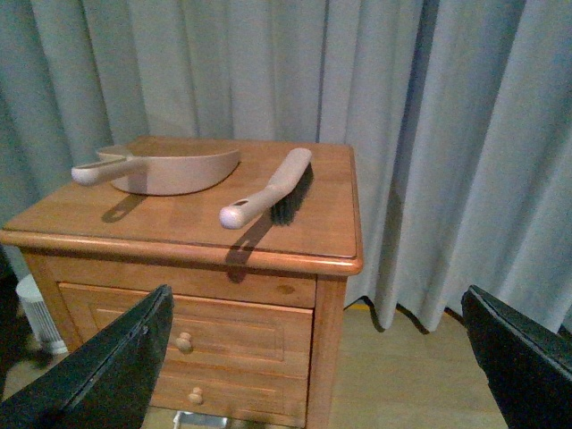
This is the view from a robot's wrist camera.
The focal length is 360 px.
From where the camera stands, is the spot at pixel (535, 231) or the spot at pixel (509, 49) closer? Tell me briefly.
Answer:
The spot at pixel (509, 49) is nearer.
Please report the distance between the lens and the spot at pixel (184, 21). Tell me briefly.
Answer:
678 millimeters, roughly.
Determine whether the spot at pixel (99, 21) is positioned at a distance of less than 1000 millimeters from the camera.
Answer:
Yes.
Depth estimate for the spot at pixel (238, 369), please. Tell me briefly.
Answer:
Estimated at 570 millimeters.
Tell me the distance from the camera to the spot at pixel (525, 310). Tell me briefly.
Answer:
I'd say 969 millimeters.
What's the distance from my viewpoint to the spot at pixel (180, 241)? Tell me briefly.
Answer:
Roughly 448 millimeters from the viewpoint.
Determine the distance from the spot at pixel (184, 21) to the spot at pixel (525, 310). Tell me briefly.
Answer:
Approximately 1099 millimeters.
